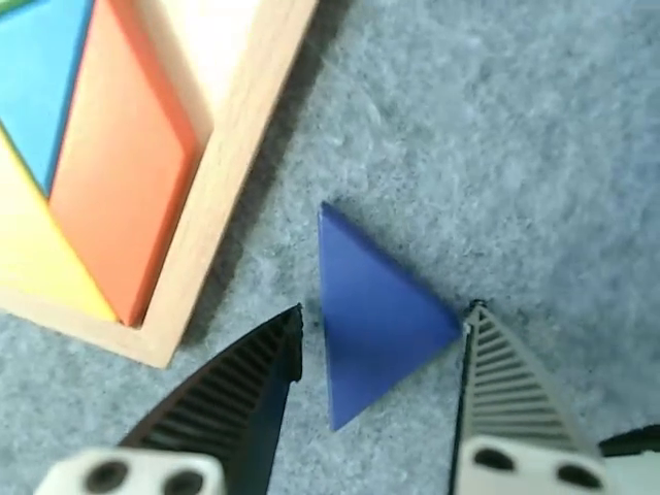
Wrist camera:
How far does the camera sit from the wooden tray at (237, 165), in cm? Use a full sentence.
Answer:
From the lens, the wooden tray at (237, 165) is about 10.2cm away.
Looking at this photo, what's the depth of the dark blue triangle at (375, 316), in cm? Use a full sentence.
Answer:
Seen from the camera, the dark blue triangle at (375, 316) lies at a depth of 11.7cm.
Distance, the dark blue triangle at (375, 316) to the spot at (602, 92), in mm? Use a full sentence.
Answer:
A string stretched from the dark blue triangle at (375, 316) to the spot at (602, 92) would measure 71mm.
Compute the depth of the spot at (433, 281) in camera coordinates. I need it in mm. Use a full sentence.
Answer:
The distance between the lens and the spot at (433, 281) is 119mm.
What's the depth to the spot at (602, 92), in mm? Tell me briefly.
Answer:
Measured from the camera, the spot at (602, 92) is 99mm away.
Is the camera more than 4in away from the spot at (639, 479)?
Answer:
Yes
